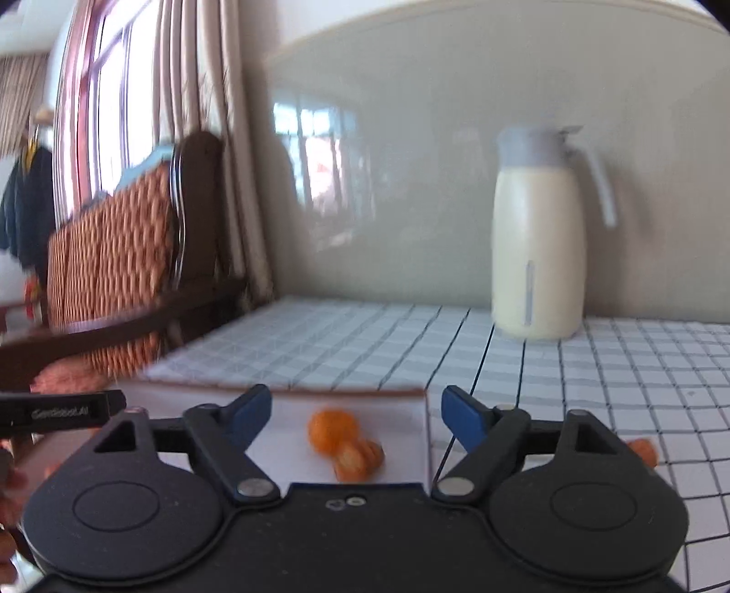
The scene depth at the small orange fruit at (331, 431) is 24.4cm.
The scene depth at point (232, 359) is 45.4cm.
The scene depth at point (419, 418) is 25.7cm.
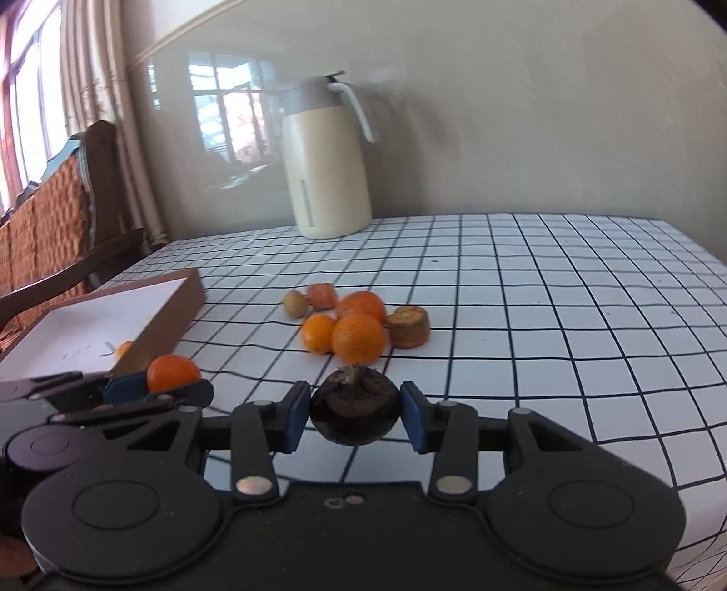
The scene depth at the dark fruit at (356, 411) is 11.8cm.
The scene depth at point (87, 176) is 61.7cm.
The scene depth at point (219, 290) is 44.7cm.
